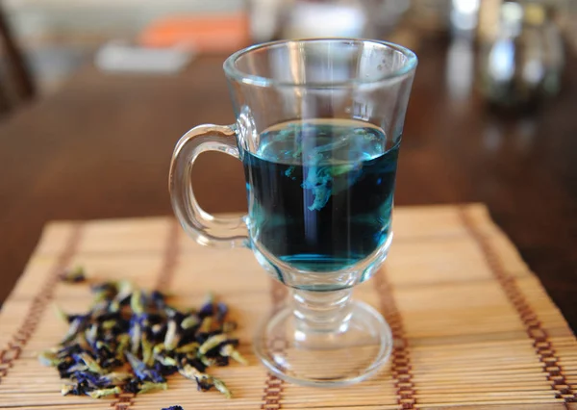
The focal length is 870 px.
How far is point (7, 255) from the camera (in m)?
0.474
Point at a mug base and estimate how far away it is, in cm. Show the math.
Pixel: (325, 348)
Endpoints: (255, 351), (391, 345)
Apparent span = √((391 − 255)² + (351 − 345)²) = 136 px
True span ≈ 6.3 cm
Distance = focal length × true span / apparent span = 870 × 6.3 / 136 = 40.3 cm
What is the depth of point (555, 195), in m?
0.511
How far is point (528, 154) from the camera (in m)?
0.569
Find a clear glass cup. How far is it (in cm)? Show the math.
Pixel: (311, 192)
Endpoints: (308, 41), (313, 385)
Apparent span = √((313 − 308)² + (385 − 41)²) = 344 px
True span ≈ 14.6 cm
Distance = focal length × true span / apparent span = 870 × 14.6 / 344 = 36.9 cm
